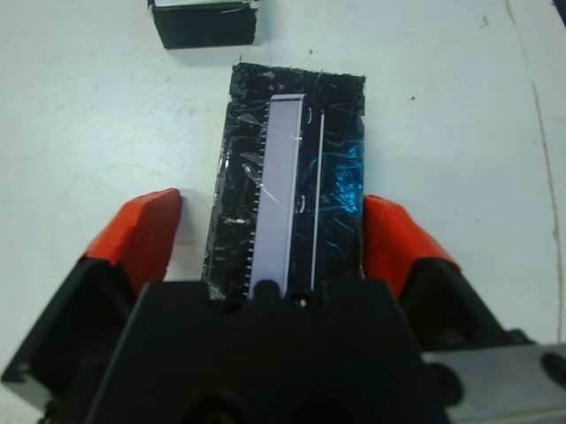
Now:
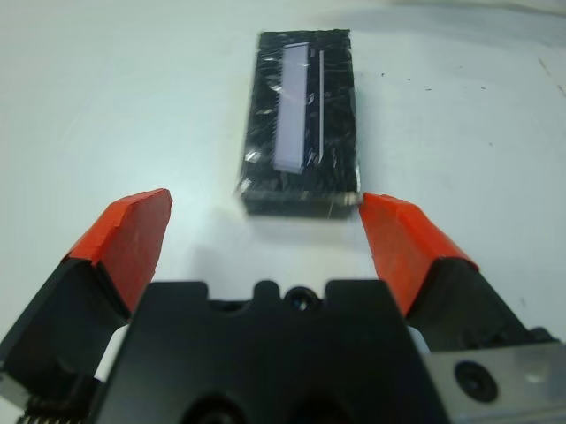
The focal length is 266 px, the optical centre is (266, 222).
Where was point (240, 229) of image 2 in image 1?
[147, 79]
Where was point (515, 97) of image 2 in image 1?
out of view
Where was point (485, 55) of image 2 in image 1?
out of view
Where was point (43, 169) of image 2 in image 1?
out of view
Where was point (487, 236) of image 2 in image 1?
[385, 50]
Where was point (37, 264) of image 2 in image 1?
out of view
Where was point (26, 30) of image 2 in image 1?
out of view
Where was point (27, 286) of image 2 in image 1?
out of view
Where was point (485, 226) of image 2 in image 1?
[383, 41]
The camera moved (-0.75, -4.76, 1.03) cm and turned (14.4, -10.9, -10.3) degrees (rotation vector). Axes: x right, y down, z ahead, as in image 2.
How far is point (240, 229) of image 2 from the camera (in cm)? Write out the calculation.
Same point in image 1: (147, 79)
Lens distortion: small
Without the rotation = (147, 79) rotated by (-14.4, 10.9, 10.3) degrees = (229, 150)
Parallax in y = 150 - 229 = -79 px
Pixels from centre = 150 - 222 = -72 px
Depth = (focal length * move down - pixels from centre * move ahead) / parallax = (266 * (-4.76) - (-72) * 1.03) / (-79) = (-1266.16 - (-74.16)) / (-79) = -1192 / (-79) = 15.1 cm
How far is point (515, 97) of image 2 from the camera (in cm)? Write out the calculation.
Same point in image 1: out of view, so can't triangulate
Depth by eye ~ 16.9 cm
